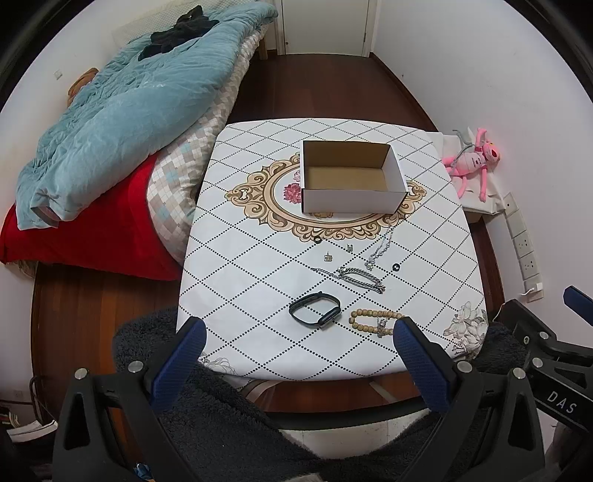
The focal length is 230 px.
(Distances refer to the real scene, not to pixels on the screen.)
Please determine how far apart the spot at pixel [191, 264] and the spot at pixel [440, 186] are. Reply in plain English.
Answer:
In the real scene, the spot at pixel [191, 264] and the spot at pixel [440, 186] are separated by 52.6 centimeters, point to point.
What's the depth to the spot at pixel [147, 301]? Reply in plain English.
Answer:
The z-distance from the camera to the spot at pixel [147, 301] is 74.3 centimeters.
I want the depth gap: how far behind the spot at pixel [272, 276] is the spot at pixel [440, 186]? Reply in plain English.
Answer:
Compared with the spot at pixel [272, 276], the spot at pixel [440, 186] is farther from the lens by 6.4 centimeters.
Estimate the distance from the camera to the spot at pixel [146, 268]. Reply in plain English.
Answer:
The spot at pixel [146, 268] sits 51.7 centimeters from the camera.
